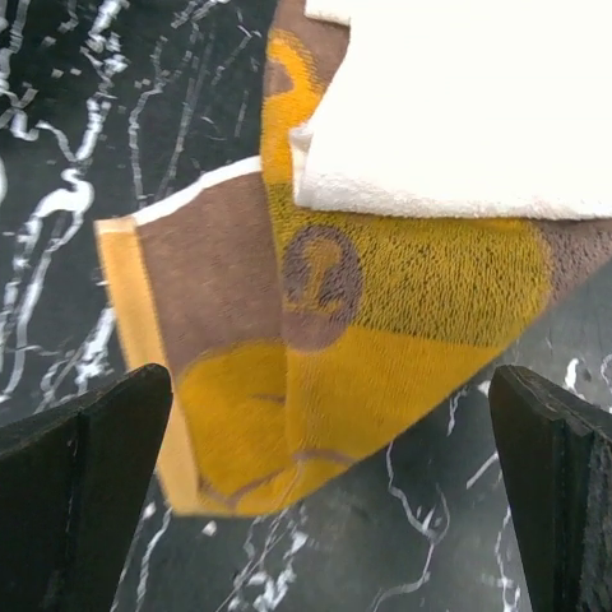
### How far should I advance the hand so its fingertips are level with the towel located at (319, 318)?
3.9 centimeters

